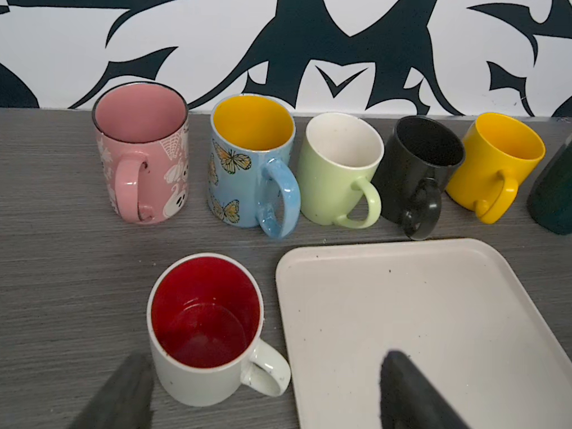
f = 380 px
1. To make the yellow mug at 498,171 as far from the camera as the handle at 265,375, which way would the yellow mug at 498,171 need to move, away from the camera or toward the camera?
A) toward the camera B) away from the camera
A) toward the camera
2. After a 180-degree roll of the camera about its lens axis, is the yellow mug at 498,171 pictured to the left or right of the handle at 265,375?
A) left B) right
A) left
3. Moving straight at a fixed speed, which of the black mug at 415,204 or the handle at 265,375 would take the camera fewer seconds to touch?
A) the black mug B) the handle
B) the handle
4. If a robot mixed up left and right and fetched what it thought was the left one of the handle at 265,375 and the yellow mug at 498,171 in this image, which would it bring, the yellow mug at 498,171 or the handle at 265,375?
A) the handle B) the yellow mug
B) the yellow mug
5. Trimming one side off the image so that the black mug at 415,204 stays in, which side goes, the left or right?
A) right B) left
B) left
